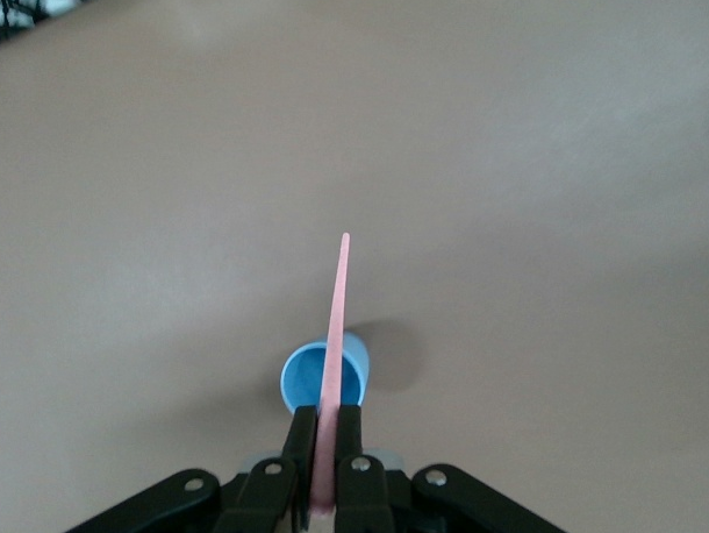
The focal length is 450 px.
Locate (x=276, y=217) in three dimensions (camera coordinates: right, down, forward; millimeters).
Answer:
(-90, -56, 515)

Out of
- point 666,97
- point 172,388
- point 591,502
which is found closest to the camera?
point 666,97

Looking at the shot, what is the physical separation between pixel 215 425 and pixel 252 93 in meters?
0.397

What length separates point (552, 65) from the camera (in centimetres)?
45.0

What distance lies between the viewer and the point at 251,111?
0.510m

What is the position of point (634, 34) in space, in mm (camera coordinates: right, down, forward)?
(273, -227, 434)

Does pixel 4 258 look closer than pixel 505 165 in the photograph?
No

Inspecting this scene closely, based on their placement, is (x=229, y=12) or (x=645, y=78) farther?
(x=229, y=12)

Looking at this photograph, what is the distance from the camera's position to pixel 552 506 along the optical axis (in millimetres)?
488

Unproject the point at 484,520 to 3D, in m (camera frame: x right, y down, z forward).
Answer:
(0.027, 0.053, 0.093)

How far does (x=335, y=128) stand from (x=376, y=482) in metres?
0.437

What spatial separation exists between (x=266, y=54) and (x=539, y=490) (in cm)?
57.0

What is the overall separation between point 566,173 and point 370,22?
261 millimetres

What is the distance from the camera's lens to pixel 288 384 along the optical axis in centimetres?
43.7

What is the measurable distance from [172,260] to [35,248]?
0.638 feet

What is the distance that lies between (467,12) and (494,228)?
0.225m

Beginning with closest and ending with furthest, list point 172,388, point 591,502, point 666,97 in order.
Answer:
point 666,97
point 591,502
point 172,388

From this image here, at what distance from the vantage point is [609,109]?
1.456ft

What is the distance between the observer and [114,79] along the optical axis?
21.10 inches

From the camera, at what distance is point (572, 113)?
45.0 centimetres

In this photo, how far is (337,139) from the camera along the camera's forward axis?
0.495 metres

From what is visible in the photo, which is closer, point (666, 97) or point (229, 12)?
point (666, 97)

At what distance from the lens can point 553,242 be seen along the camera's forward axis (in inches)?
18.30
